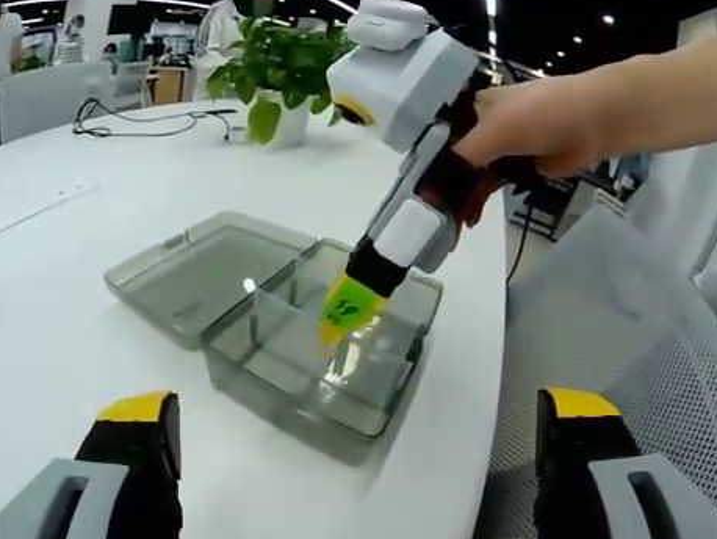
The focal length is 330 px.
Please identify which of the point at [612, 248] and the point at [254, 397] is nearest the camera.

It looks like the point at [254, 397] is nearer.

Estimate depth: the point at [351, 171]. (Unit: meters)

Roughly 0.64 m.

Depth to the point at [194, 218], please. (Unit: meters)

The depth is 0.37 m.

depth from camera for the point at [255, 351]
(Unit: meters)

Roughly 0.23 m from the viewpoint.

What's the camera's distance to the point at [454, 116] (meters)?

0.15 m.

Tell me how far into the scene the point at [373, 372] sits, measured from the camera. (Unit: meters)

Close to 0.24 m.

